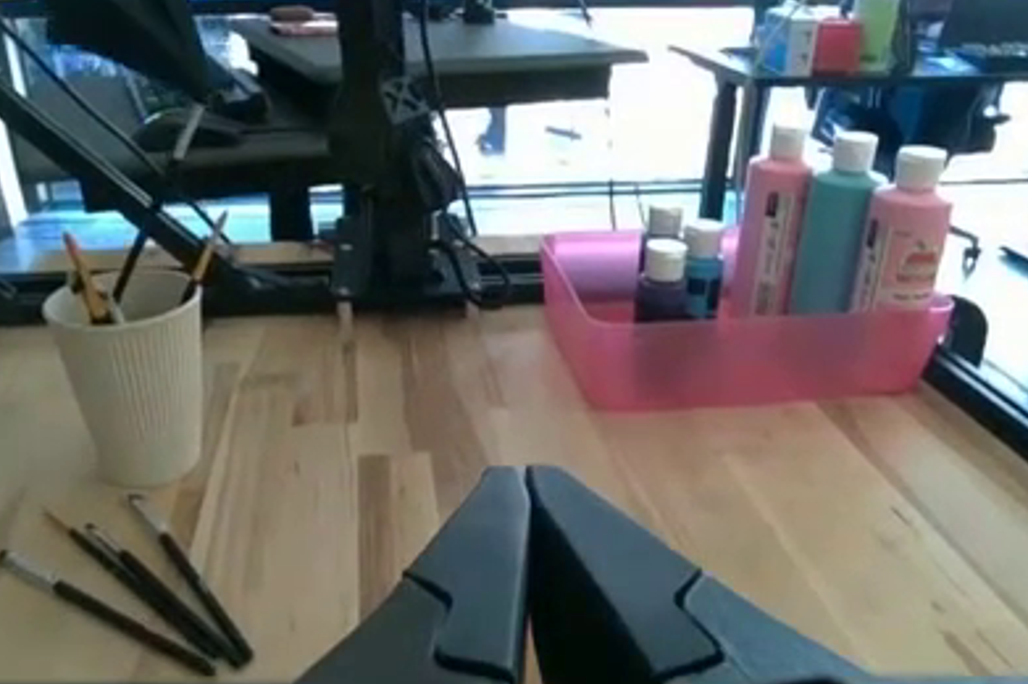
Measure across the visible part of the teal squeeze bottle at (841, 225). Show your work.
Real size ≈ 4.2 cm
Opposite edges: (802, 216), (863, 231)
Size in pixels = √((863 - 802)² + (231 - 216)²) = 63 px
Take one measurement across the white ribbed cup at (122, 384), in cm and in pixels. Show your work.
Real size ≈ 6.6 cm
Opposite edges: (78, 394), (201, 367)
Size in pixels = √((201 - 78)² + (394 - 367)²) = 126 px
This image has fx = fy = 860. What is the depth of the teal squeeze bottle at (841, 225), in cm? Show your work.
Depth = focal length × real size / size in pixels = 860 × 4.2 / 63 = 57.3 cm
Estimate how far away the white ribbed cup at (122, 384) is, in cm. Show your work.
Depth = focal length × real size / size in pixels = 860 × 6.6 / 126 = 45.0 cm
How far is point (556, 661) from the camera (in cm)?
8.7
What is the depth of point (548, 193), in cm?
362.6
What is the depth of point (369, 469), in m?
0.512
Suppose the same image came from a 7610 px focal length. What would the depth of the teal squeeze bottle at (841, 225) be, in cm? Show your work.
Depth = focal length × real size / size in pixels = 7610 × 4.2 / 63 = 507.3 cm
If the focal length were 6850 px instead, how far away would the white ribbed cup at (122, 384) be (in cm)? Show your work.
Depth = focal length × real size / size in pixels = 6850 × 6.6 / 126 = 358.8 cm
